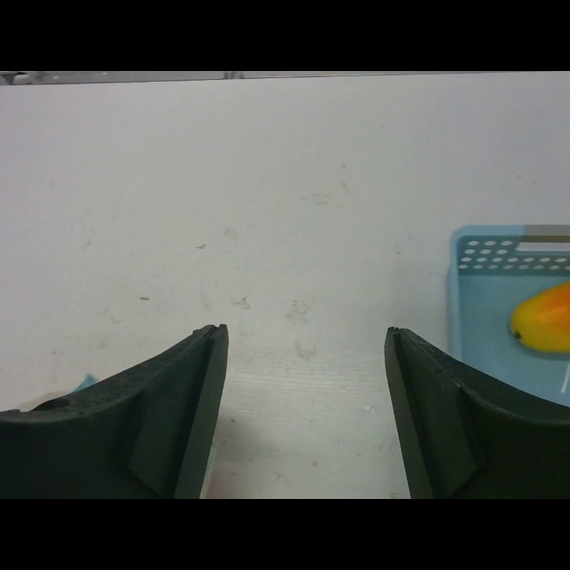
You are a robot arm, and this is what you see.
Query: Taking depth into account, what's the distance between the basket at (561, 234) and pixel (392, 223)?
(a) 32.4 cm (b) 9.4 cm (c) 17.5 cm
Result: (c)
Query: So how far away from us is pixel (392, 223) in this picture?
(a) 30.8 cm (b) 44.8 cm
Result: (b)
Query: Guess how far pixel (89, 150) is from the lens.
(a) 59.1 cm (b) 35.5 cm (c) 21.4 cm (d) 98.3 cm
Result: (a)
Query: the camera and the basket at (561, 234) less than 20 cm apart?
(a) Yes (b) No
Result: (b)
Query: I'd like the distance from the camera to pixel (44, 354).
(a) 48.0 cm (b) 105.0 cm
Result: (a)
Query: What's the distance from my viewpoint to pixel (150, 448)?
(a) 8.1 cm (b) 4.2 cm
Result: (a)
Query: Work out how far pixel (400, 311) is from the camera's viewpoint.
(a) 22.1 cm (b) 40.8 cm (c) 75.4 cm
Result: (b)
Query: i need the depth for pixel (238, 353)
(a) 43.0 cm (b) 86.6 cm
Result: (a)
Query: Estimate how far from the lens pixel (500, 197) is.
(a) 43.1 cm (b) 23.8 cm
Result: (a)
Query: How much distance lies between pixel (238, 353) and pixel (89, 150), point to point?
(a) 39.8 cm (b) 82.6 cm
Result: (a)
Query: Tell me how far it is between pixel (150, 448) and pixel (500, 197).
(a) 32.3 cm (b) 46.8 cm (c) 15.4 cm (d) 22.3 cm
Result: (b)
